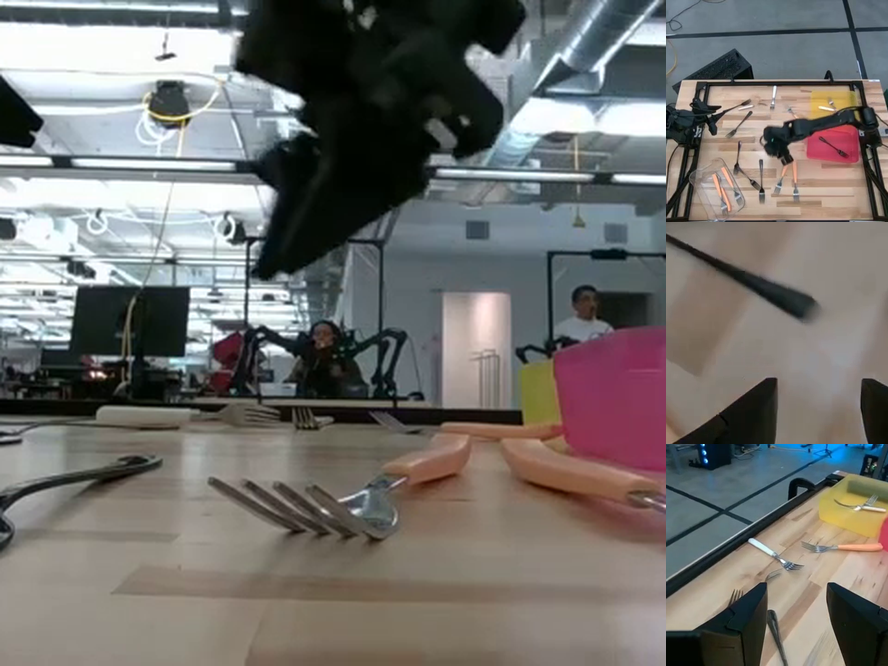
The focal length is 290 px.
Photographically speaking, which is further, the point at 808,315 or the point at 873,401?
the point at 808,315

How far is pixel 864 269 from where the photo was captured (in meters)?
0.219

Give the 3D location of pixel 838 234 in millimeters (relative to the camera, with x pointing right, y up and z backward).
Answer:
(47, 75, -224)

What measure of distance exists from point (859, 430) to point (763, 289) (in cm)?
11.8

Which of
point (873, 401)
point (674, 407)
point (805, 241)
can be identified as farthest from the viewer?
point (805, 241)

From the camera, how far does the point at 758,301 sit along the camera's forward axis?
0.695 feet

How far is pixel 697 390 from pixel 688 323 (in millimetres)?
47

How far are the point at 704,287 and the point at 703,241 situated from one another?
0.036 metres

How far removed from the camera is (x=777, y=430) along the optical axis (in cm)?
19.3

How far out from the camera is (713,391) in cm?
19.8

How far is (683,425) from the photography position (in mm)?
193

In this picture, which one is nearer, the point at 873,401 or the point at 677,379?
the point at 873,401

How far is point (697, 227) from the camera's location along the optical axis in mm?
223

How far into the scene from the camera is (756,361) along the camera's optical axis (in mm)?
202

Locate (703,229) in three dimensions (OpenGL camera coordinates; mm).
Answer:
(-54, 76, -222)

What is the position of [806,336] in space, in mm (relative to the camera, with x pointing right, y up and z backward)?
(21, -3, -207)

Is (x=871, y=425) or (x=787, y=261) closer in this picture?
(x=871, y=425)

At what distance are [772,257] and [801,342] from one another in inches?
2.63

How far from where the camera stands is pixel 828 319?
210mm

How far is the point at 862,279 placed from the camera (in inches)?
8.54

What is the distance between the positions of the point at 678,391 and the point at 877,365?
137 mm

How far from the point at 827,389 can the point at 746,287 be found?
0.092m

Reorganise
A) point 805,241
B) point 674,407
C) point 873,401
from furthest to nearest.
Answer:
1. point 805,241
2. point 674,407
3. point 873,401
